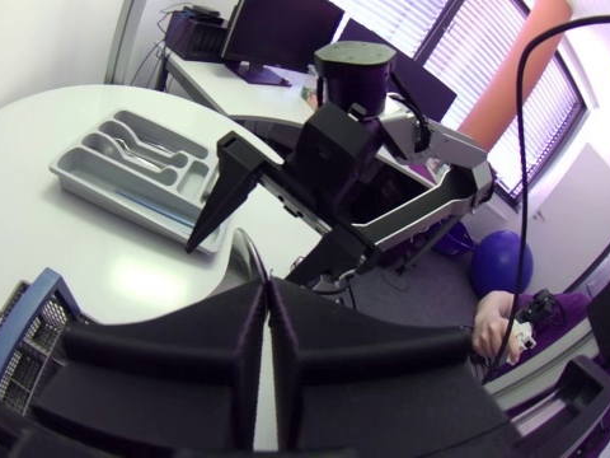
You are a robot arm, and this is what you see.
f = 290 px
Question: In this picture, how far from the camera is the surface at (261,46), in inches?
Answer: 43.3 in from the camera.

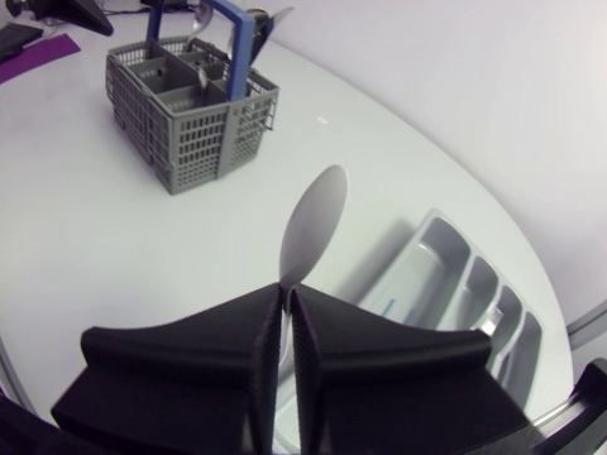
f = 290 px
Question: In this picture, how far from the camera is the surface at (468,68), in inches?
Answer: 20.9 in from the camera.

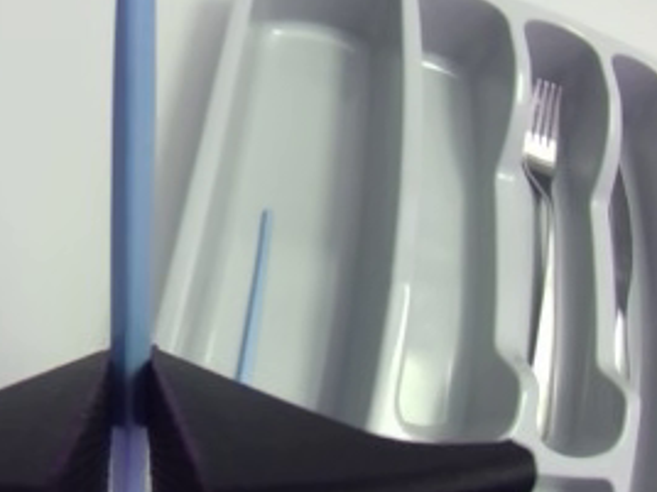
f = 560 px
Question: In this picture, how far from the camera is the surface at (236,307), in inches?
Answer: 9.7 in from the camera.

